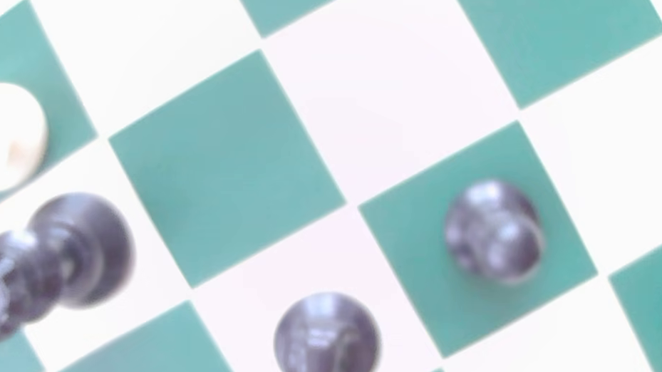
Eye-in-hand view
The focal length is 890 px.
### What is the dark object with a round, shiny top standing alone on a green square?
It is a dark chess piece that looks like a pawn.

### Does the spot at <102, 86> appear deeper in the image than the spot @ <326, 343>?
Yes.

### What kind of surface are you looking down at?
A green and white chessboard

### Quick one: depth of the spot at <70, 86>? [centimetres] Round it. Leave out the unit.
17

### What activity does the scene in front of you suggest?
It looks like a game of chess is being played or set up.

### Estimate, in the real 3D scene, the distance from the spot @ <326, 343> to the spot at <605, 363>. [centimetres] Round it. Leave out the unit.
7

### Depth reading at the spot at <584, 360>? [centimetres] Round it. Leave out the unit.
17

